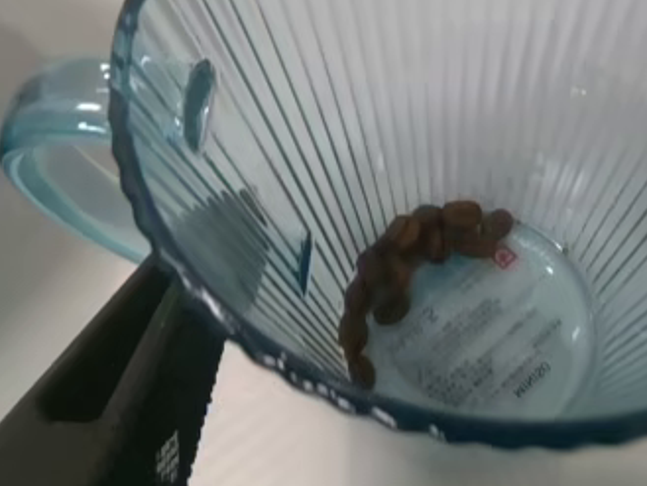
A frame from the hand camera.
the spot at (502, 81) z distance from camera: 14.4 centimeters
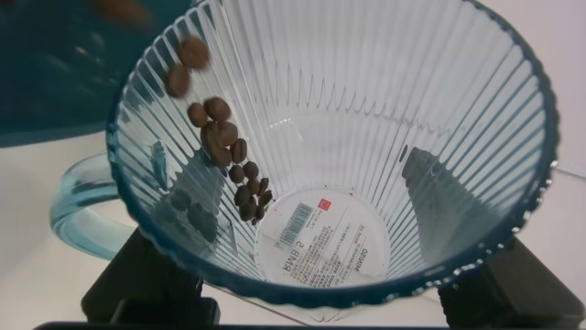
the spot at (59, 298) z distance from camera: 25.6 centimeters
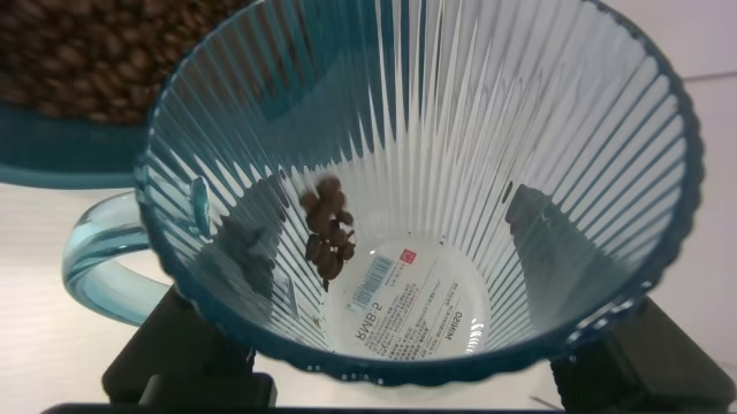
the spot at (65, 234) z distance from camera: 18.0 centimeters
